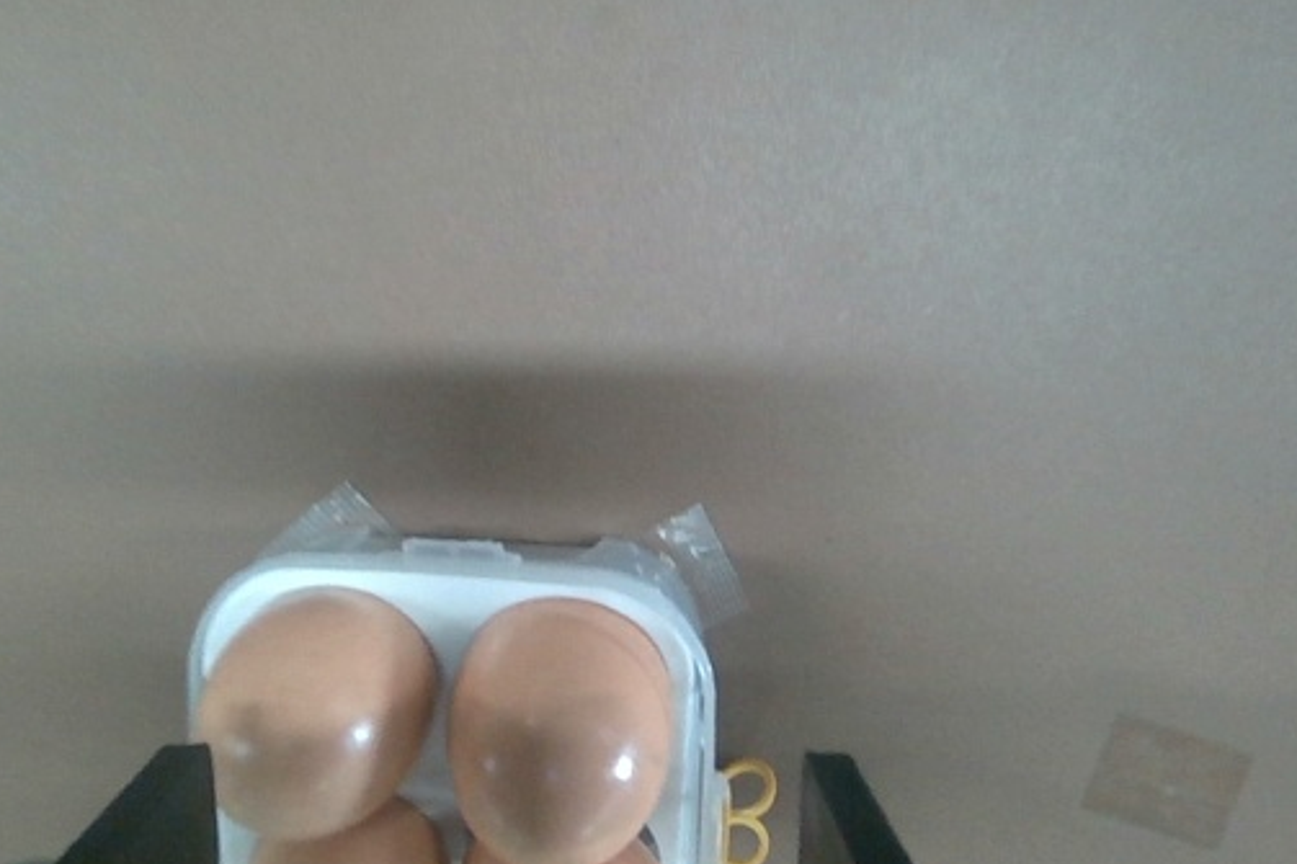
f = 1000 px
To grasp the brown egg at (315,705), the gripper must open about 0.04 m.
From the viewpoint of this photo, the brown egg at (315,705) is 0.18 m away.
